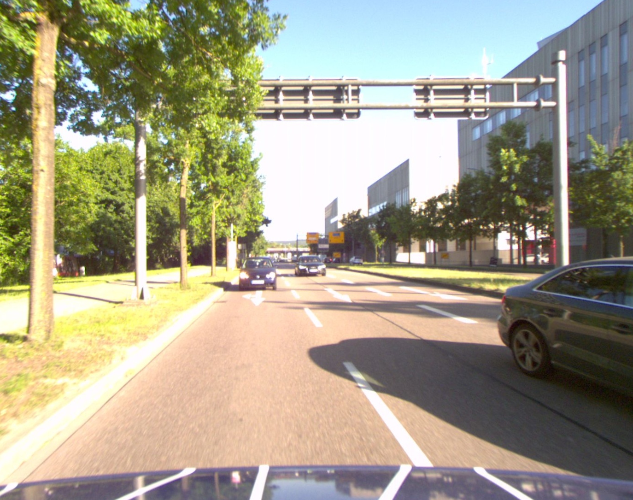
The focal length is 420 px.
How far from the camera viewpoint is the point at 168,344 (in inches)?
298

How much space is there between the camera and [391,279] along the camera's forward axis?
2437 cm

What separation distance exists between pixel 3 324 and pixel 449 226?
54.4 meters

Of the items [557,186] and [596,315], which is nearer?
[596,315]

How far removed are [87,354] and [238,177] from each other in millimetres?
21783

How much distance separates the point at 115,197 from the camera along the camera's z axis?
113 ft

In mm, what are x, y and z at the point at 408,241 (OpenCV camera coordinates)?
(16281, -1572, 80205)

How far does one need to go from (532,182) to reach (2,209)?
3945 cm

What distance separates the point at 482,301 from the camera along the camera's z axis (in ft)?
20.3

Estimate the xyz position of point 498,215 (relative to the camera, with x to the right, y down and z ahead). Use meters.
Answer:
(15.31, -2.92, 38.61)

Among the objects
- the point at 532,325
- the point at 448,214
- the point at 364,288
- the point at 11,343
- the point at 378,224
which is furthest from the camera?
the point at 378,224

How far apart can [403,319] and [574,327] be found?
6036 millimetres

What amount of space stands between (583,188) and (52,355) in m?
33.5

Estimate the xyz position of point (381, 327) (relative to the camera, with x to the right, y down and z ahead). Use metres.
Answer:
(1.31, 1.67, 9.20)

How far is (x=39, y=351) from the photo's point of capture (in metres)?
5.58

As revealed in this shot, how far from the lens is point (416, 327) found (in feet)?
30.4

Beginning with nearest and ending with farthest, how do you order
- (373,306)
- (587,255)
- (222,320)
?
(222,320) < (373,306) < (587,255)

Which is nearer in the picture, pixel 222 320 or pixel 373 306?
pixel 222 320

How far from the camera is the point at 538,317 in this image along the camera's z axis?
197 inches

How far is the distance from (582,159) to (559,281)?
44.7 meters

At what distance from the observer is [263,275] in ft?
57.2

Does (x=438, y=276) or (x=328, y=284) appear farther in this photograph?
(x=438, y=276)

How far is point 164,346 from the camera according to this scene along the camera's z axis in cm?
729
